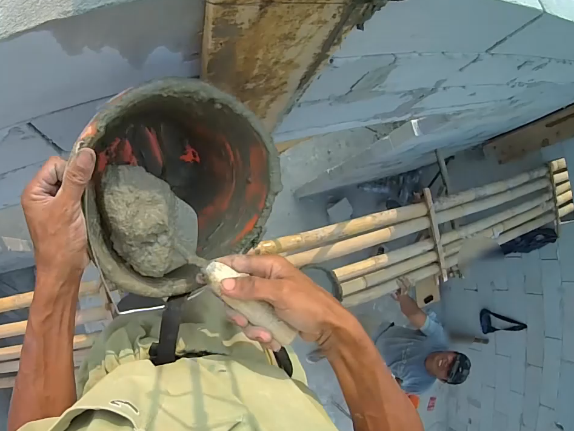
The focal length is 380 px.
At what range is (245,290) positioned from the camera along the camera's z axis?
1.175 ft

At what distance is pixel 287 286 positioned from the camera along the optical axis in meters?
0.357

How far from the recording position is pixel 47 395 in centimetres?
29.9

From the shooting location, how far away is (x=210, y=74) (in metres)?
0.433

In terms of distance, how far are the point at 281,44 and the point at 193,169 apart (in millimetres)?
228

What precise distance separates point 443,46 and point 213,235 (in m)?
0.533

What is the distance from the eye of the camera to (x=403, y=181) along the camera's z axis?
11.188 feet

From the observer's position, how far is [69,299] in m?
0.322

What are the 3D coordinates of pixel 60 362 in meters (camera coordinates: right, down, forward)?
(-0.229, 0.157, 0.316)

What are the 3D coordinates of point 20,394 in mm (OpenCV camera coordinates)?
(-269, 193, 286)

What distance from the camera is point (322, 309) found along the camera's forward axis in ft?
1.184

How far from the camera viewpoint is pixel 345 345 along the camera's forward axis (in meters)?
0.379

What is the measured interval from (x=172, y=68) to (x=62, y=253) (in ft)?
0.859

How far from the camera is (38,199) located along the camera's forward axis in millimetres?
297

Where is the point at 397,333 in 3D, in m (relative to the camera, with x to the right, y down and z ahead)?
(0.727, 0.711, 2.213)
